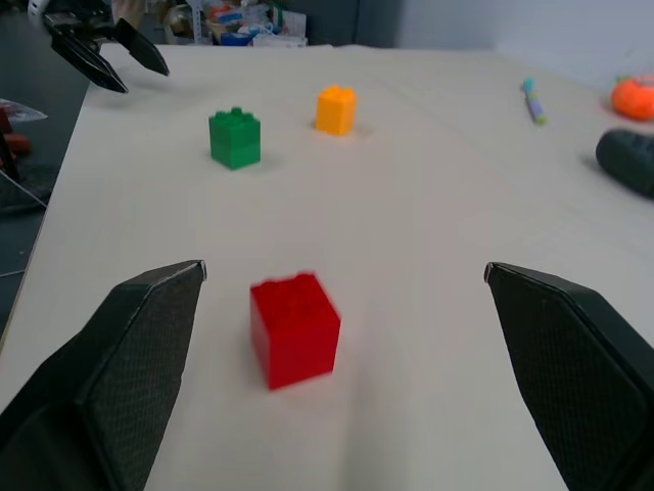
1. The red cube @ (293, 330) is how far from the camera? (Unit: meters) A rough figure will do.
~0.16 meters
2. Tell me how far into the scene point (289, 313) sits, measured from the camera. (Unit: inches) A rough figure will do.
~7 inches
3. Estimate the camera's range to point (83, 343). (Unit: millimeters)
~61 millimeters
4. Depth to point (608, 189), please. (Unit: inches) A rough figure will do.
~15 inches
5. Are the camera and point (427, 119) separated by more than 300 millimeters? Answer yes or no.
yes
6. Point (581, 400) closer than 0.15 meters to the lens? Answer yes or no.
yes
